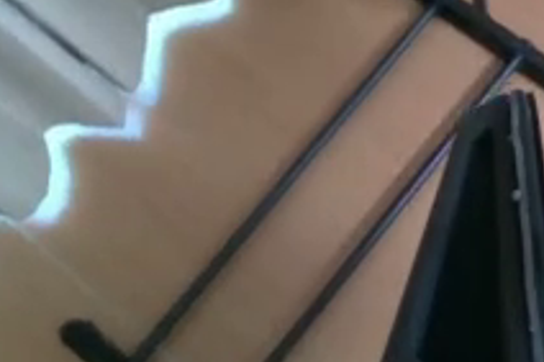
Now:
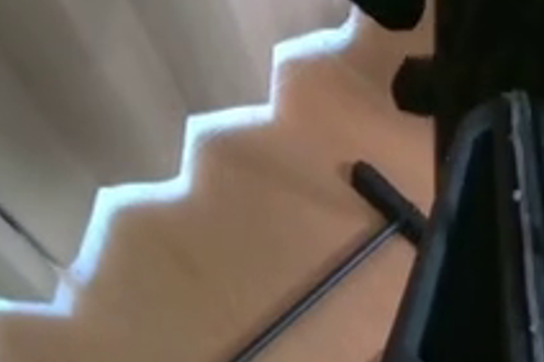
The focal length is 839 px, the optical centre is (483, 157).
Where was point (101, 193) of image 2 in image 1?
[152, 19]
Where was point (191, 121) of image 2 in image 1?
out of view
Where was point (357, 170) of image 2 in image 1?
out of view
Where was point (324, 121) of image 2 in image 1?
out of view
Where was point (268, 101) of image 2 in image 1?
out of view
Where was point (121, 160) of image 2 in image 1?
out of view
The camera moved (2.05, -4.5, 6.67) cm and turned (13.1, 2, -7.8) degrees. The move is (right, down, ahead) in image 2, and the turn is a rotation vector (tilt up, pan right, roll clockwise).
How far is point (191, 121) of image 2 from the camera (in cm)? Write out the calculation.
Match in image 1: out of view, so can't triangulate
Depth ≈ 140.8 cm
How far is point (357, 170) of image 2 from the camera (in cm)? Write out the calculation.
Match in image 1: out of view, so can't triangulate
Depth ≈ 139.6 cm
